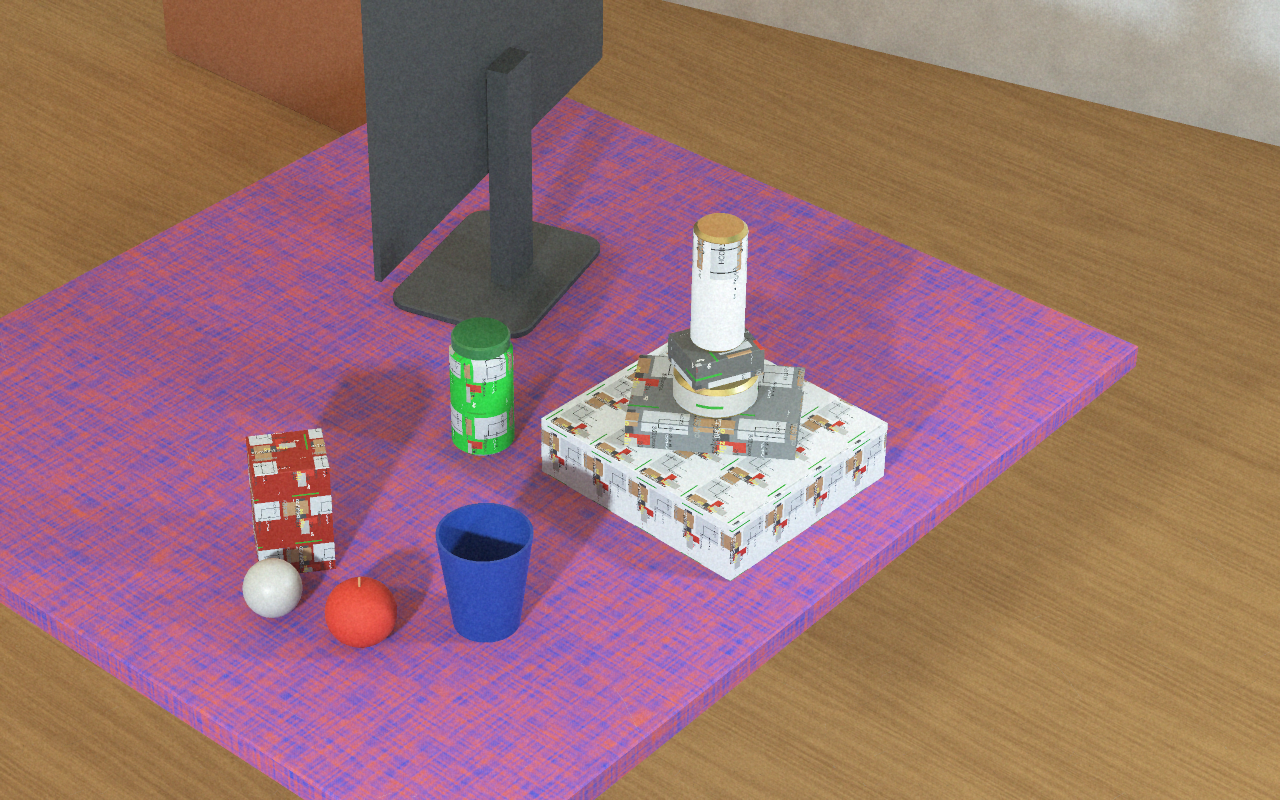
Measure the straight-line distance from the cup seen at (485,568) to the box seen at (292,499). Tell me briefly. Roughly 0.7 feet in a straight line.
Depth-wise, how much farther is the surface at (329,320) than the box seen at (292,499)? Tell me briefly. Looks like 1.4 feet.
Estimate the distance between the camera and the cup seen at (485,568). Tell me briefly. That's 8.6 feet.
What's the extra depth of the surface at (968,775) beyond the ball seen at (272,587)? Tell me briefly. I'd say 3.2 feet.
Give the depth of the surface at (727,243) relative to the camera. Tell me briefly. Roughly 8.9 feet.
